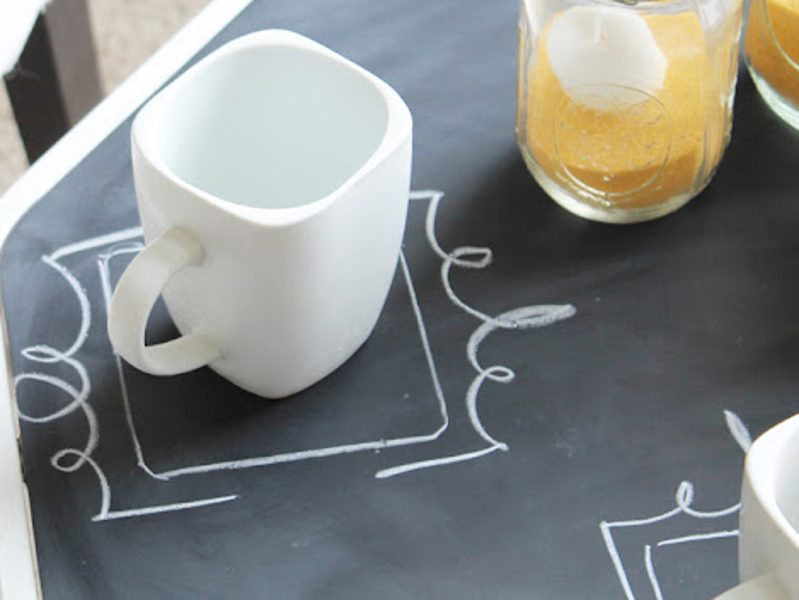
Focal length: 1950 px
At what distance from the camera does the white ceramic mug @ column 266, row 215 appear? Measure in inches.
25.0
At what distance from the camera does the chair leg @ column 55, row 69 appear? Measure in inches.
40.8
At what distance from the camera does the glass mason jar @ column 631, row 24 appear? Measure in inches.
27.0
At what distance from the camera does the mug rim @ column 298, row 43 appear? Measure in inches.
27.0
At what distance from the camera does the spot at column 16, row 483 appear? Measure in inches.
27.4
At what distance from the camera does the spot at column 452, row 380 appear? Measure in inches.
28.1
